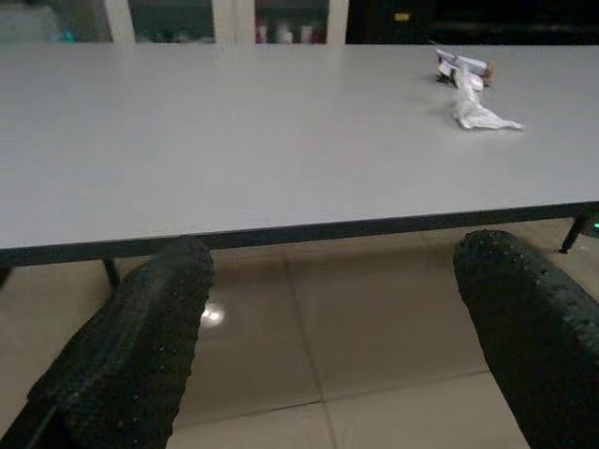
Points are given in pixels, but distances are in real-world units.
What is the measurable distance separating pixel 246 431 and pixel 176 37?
1.06 m

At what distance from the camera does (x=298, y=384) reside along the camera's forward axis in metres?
0.90

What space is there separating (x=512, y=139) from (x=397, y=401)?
0.69m

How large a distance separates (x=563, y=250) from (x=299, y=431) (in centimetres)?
115.4

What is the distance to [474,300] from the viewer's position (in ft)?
0.31

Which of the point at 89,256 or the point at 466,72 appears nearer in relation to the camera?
the point at 89,256

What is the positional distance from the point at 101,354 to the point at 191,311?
27 millimetres

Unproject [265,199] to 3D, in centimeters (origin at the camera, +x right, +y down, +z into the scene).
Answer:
(-3.0, -1.8, 29.4)

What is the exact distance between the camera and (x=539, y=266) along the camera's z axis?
79mm

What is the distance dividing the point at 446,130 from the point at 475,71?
232 mm

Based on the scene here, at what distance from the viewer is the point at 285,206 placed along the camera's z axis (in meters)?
0.29

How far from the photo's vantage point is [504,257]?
0.275 ft

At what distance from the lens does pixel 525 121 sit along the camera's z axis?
1.503 feet

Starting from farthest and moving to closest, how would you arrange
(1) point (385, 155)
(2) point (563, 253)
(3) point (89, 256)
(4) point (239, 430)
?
(2) point (563, 253) > (4) point (239, 430) > (1) point (385, 155) > (3) point (89, 256)

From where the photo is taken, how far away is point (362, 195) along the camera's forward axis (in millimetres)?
306

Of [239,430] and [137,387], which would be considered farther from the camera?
[239,430]

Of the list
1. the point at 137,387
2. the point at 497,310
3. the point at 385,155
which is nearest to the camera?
the point at 137,387

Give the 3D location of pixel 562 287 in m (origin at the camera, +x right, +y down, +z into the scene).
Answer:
(0.048, 0.012, 0.070)

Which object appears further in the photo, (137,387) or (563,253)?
(563,253)

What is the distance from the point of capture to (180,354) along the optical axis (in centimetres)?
7.7

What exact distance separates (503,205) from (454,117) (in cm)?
19.1

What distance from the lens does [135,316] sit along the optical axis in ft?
0.21

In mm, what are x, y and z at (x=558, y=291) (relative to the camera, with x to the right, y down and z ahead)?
(46, 12, 69)
